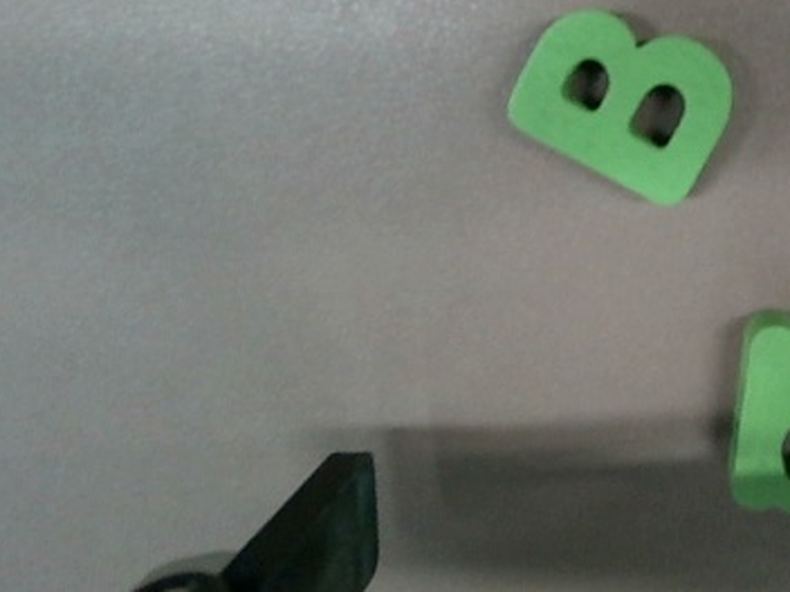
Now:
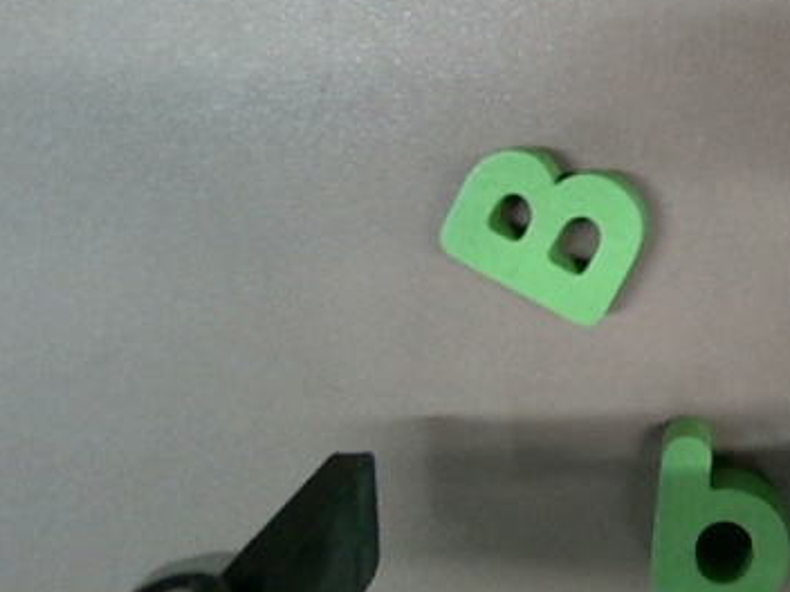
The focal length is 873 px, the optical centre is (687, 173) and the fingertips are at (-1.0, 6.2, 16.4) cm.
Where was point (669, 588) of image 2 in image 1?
[752, 491]
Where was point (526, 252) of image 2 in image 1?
[603, 124]
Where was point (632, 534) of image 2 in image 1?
[709, 443]
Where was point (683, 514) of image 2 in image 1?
[769, 411]
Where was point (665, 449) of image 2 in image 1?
[751, 341]
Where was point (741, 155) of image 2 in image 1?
out of view
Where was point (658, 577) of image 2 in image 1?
[740, 479]
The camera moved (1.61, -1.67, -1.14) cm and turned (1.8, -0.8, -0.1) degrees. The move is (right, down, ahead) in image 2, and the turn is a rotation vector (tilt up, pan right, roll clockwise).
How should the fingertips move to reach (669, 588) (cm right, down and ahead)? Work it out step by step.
In image 1: (752, 491)
Lens distortion: small
Corrected for the turn = (752, 491) rotated by (-1.8, 0.8, 0.1) degrees = (765, 523)
Parallax in x = 765 − 669 = 96 px
Pixels from centre = 765 − 687 = 78 px
Depth = (focal length × move right − pixels from centre × move ahead) / parallax = (873 × 1.61 − 78 × (-1.14)) / 96 = (1405.53 − (-88.92)) / 96 = 1494.45 / 96 = 15.6 cm
Right of the camera = (x − centre x) × depth / focal length = (669 − 687) × 15.6 / 873 = -0.3 cm
Down from the camera = (y − centre y) × depth / focal length = (588 − 173) × 15.6 / 873 = 7.4 cm
From the fingertips = (right, down, depth) − fingertips = (-0.3, 7.4, 15.6) − (-1.0, 6.2, 16.4) = (0.7, 1.2, -0.8) cm
Would the fingertips close on that exact spot? maybe
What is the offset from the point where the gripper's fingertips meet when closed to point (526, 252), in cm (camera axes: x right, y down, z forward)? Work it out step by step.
In image 1: (603, 124)
Lens distortion: small
Corrected for the turn = (603, 124) rotated by (-1.8, 0.8, 0.1) degrees = (615, 151)
Parallax in y = 151 − 252 = -101 px
Pixels from centre = 151 − 173 = -22 px
Depth = (focal length × move down − pixels from centre × move ahead) / parallax = (873 × (-1.67) − (-22) × (-1.14)) / (-101) = (-1457.91 − 25.08) / (-101) = -1482.99 / (-101) = 14.7 cm
Right of the camera = (x − centre x) × depth / focal length = (526 − 687) × 14.7 / 873 = -2.7 cm
Down from the camera = (y − centre y) × depth / focal length = (252 − 173) × 14.7 / 873 = 1.3 cm
From the fingertips = (right, down, depth) − fingertips = (-2.7, 1.3, 14.7) − (-1.0, 6.2, 16.4) = (-1.7, -4.9, -1.7) cm
Would the fingertips close on that exact spot? no
